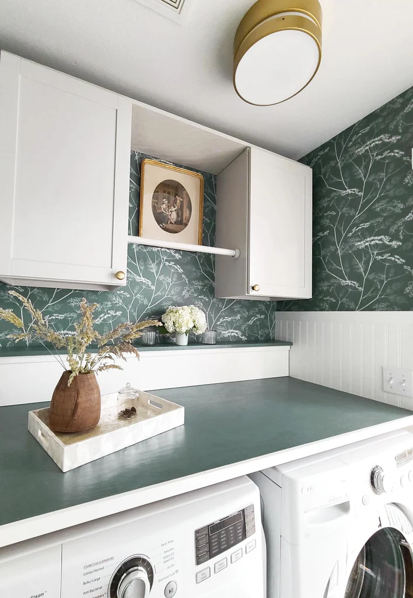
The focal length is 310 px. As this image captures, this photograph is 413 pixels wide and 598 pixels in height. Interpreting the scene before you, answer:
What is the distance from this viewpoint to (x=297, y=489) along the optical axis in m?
0.90

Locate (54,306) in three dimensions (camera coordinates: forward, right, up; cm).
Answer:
(151, -74, -4)

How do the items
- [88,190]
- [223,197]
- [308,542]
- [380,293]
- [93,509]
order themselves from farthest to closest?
[223,197], [380,293], [88,190], [308,542], [93,509]

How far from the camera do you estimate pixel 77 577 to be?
0.63 metres

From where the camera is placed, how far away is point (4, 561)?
1.98ft

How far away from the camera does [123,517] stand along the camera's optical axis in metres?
0.74

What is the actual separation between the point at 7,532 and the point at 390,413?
135cm

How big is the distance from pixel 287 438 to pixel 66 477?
67 centimetres

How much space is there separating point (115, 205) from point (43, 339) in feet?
2.44

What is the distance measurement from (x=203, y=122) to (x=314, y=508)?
1.78 meters

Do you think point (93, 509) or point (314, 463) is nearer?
point (93, 509)

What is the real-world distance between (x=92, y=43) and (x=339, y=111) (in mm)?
1189

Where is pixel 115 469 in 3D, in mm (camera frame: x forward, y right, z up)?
(801, -236, -443)

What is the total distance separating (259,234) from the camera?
1644 millimetres

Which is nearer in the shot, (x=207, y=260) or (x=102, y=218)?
(x=102, y=218)

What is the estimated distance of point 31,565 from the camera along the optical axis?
0.61 meters

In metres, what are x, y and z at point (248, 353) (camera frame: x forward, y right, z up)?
(1.84, 0.25, -0.33)

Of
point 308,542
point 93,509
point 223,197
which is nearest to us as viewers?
point 93,509

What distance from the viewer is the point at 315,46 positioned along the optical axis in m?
1.05

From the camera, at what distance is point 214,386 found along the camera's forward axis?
1678 millimetres

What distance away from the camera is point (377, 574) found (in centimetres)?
118

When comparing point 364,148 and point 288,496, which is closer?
point 288,496

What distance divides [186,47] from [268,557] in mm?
1835
